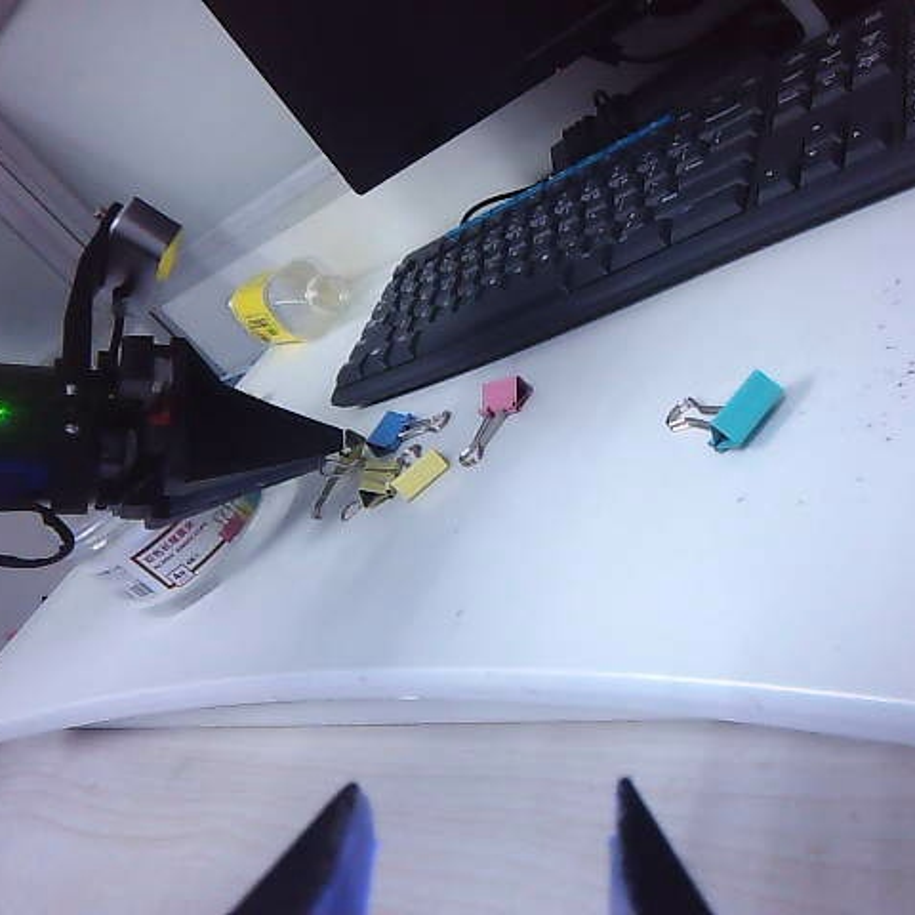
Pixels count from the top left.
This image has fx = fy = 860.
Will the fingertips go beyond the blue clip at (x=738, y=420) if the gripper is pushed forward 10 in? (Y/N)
Y
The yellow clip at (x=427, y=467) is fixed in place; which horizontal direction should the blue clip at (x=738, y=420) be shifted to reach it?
left
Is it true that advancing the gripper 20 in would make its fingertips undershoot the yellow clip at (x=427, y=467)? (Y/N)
N
